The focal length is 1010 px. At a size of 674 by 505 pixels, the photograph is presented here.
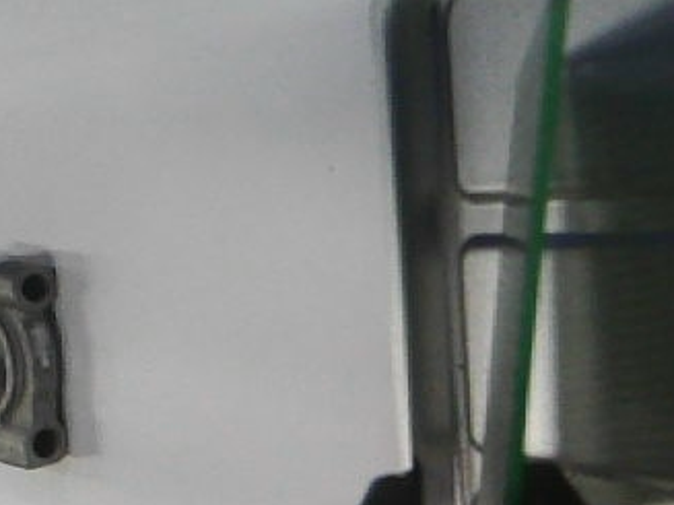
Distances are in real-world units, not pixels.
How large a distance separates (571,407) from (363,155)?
0.206 feet

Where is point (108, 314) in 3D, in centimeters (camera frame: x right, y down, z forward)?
(-5.6, 1.5, 25.8)

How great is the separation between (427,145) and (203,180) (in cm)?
7.0

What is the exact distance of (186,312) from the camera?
0.235 meters

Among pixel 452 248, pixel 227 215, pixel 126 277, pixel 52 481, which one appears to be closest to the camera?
pixel 452 248

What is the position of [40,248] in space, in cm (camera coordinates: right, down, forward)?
(-7.7, -0.1, 27.7)

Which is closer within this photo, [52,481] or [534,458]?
[534,458]

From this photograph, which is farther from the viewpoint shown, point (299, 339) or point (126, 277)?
point (126, 277)

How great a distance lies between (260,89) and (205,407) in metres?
0.073

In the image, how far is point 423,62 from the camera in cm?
17.1

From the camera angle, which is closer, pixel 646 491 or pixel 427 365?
pixel 646 491

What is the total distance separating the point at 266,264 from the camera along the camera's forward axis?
0.213 m

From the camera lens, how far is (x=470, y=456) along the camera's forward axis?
17.3 centimetres

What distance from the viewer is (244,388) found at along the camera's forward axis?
0.730ft

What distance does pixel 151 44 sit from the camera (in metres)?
0.235

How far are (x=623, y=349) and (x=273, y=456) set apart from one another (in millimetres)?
93

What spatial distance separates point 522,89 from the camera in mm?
159

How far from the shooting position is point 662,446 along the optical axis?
0.480 feet

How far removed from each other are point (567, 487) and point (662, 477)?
0.049m

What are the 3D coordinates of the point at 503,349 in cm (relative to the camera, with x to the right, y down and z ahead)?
(2.6, 1.5, 15.9)

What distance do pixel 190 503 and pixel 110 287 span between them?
0.056 m

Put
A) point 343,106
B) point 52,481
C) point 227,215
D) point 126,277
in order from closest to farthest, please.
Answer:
point 343,106, point 227,215, point 126,277, point 52,481

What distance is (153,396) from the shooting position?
0.812 ft
